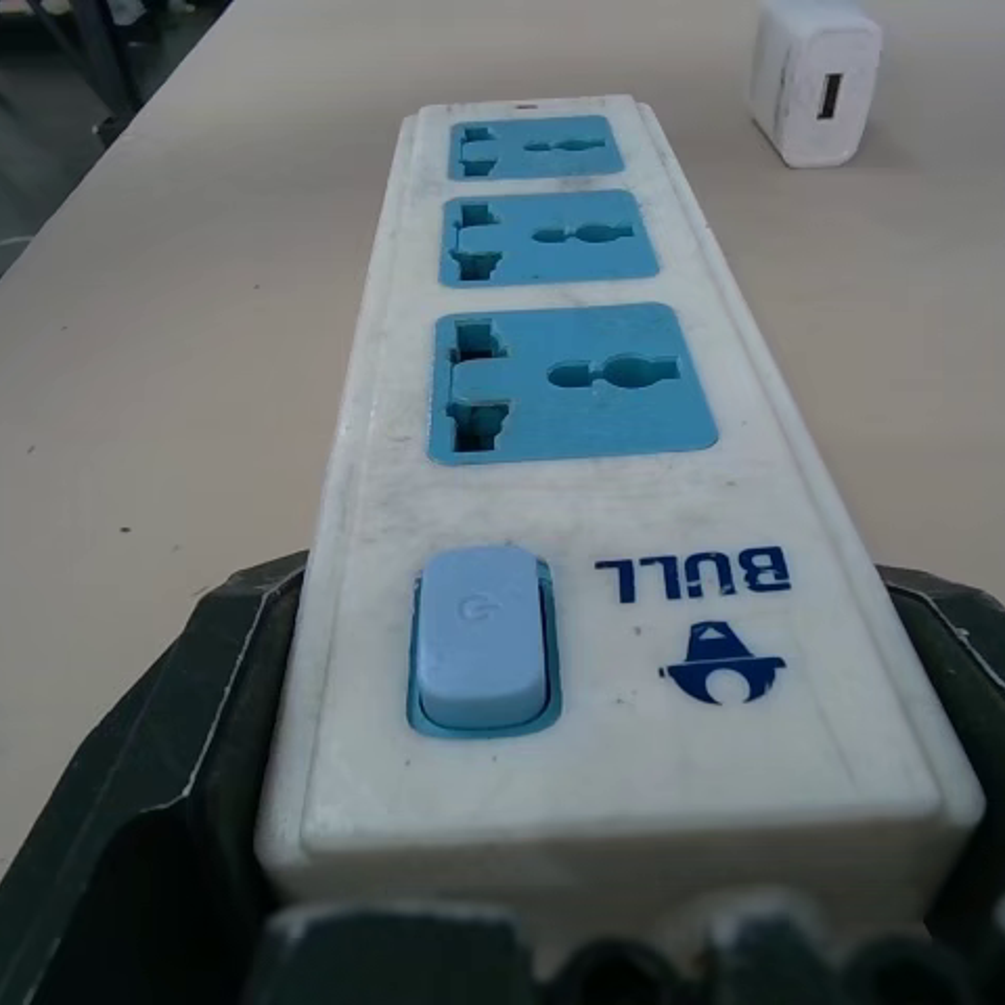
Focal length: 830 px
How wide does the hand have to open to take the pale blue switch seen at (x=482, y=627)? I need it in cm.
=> 1.0 cm
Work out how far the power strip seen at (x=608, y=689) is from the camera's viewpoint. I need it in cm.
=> 6.8 cm
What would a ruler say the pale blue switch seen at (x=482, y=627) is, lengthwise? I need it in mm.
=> 16 mm
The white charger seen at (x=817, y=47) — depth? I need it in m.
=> 0.218 m
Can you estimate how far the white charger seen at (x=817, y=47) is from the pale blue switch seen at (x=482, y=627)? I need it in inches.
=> 8.5 in
